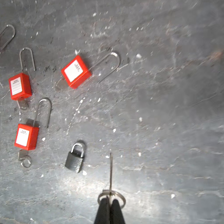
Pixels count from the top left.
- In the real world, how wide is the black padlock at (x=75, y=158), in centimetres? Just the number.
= 3.2
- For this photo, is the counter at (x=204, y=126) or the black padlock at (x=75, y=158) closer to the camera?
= counter
